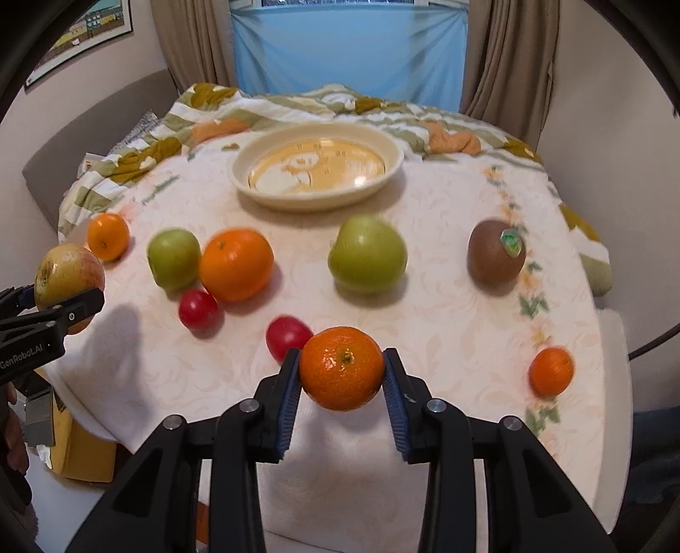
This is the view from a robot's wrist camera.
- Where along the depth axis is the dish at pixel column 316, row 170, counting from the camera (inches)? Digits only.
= 11.2
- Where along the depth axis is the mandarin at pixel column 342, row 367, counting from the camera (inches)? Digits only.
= 3.8
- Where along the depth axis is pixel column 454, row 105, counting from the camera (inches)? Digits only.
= 43.5
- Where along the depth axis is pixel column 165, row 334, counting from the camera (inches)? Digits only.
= 7.0
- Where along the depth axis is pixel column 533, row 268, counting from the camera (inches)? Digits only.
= 8.1
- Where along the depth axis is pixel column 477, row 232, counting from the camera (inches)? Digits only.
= 7.6
